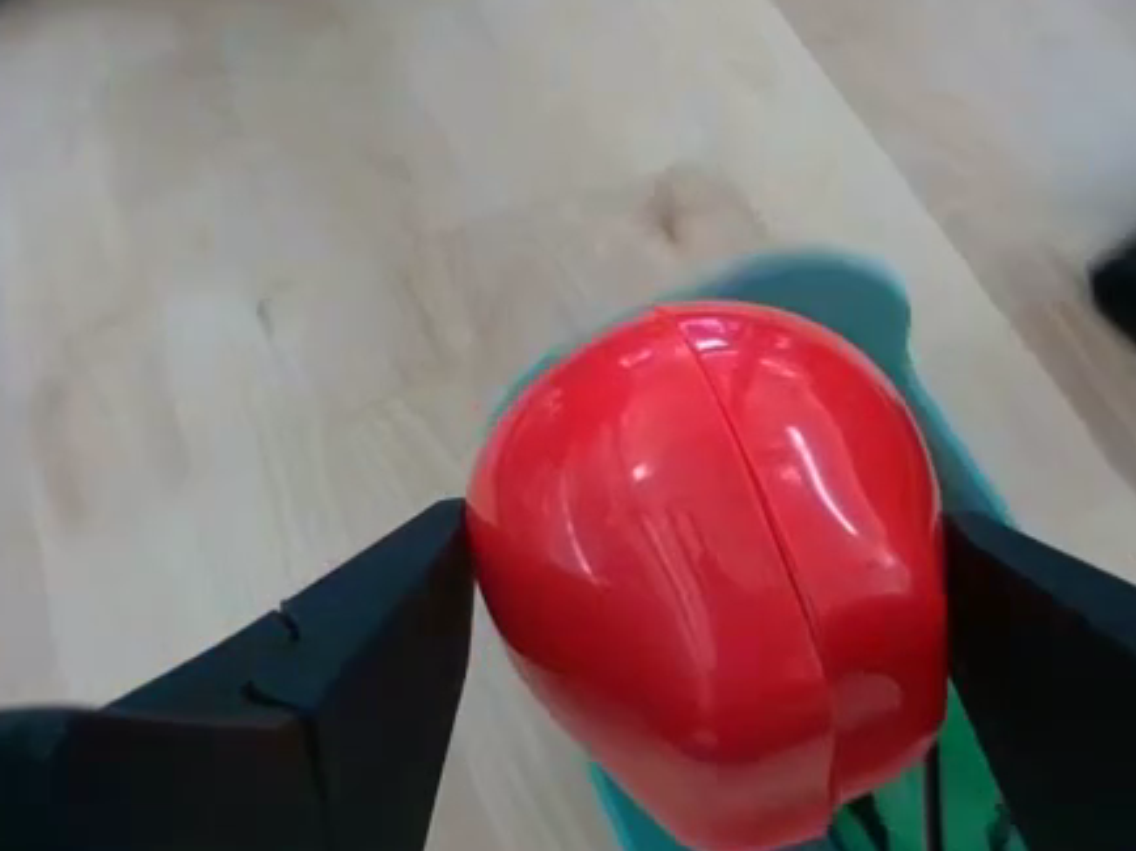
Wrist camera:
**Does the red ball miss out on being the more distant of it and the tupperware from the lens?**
Yes

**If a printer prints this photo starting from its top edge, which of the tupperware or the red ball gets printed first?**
The tupperware

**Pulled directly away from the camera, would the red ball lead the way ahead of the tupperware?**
No

